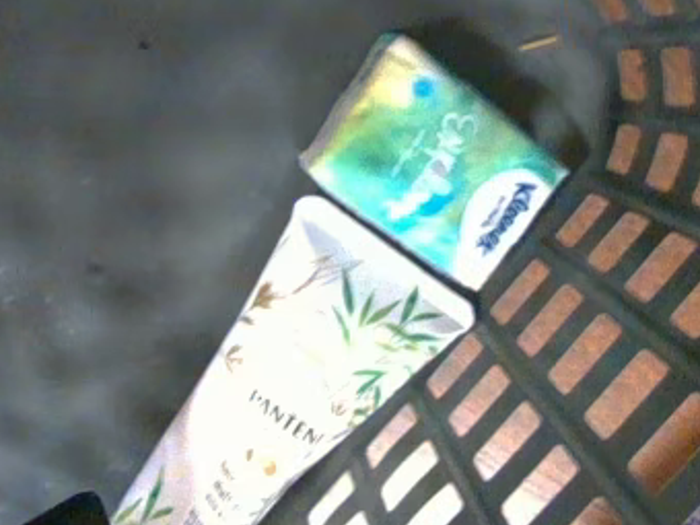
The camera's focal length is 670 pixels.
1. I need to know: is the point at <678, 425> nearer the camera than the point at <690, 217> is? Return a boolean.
true
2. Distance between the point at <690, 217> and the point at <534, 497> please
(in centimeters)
It comes to 9 centimetres.
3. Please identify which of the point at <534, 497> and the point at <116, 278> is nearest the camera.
The point at <534, 497>, I think.
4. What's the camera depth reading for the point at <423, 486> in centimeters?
Its depth is about 22 centimetres.
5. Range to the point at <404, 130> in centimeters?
Its depth is about 21 centimetres.
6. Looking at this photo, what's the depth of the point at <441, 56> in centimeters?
Maybe 23 centimetres.
